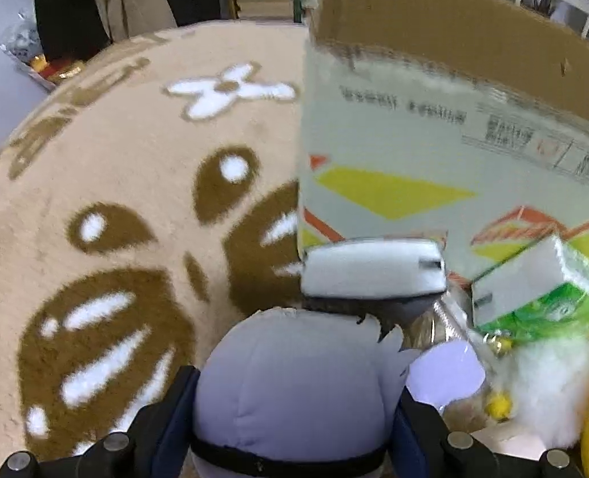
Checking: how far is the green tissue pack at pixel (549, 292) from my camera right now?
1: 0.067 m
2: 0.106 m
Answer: 2
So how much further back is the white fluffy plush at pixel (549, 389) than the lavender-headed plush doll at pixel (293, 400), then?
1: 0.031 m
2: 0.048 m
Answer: 1
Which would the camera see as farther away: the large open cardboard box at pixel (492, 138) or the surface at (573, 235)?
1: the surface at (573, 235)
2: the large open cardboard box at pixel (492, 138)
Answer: 1
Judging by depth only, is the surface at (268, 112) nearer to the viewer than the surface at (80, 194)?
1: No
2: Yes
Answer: 1
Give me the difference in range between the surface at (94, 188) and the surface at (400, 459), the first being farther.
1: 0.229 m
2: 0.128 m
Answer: 2
